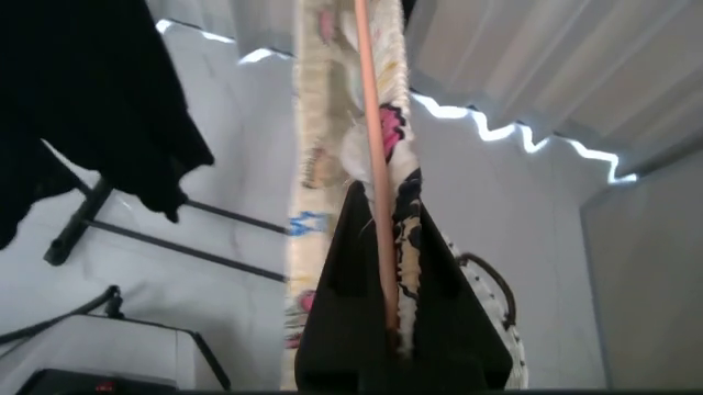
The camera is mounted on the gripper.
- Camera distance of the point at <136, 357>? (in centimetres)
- Looks like 68.7cm.
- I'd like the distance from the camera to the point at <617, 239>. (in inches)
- Somewhere near 45.0in.
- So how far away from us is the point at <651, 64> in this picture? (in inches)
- Somewhere near 41.6in.
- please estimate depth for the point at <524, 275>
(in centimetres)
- 117.8cm or so.
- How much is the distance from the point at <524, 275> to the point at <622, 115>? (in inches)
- It's about 27.3in.
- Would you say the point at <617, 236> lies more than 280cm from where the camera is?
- No.
